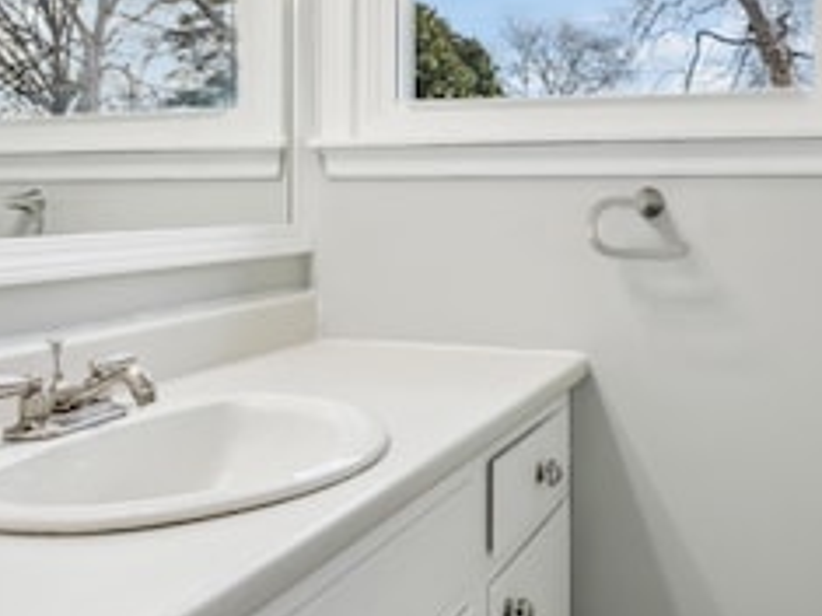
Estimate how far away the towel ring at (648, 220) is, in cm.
163.2
